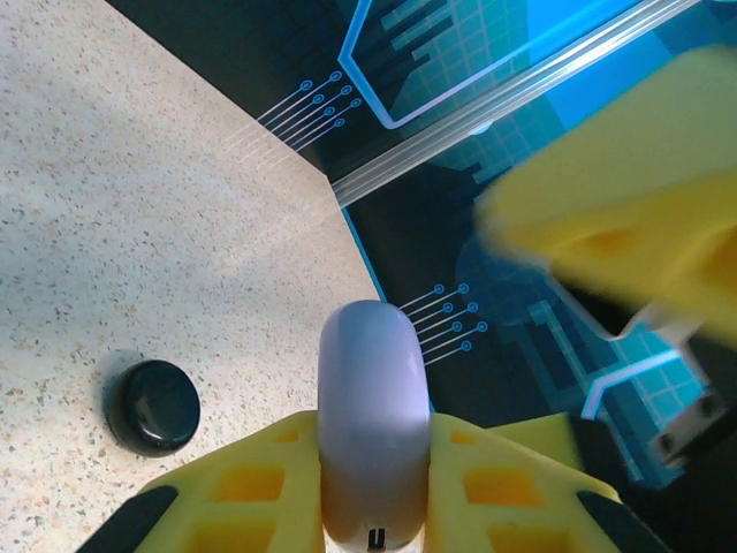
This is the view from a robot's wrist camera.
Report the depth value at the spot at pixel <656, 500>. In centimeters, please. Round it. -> Depth: 13 centimeters.
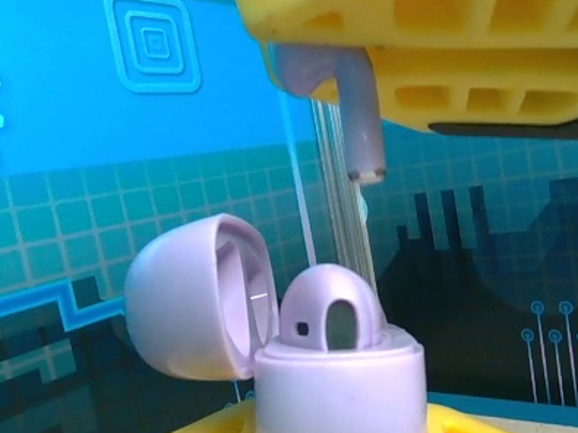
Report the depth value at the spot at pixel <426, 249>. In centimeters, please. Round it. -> Depth: 82 centimeters.
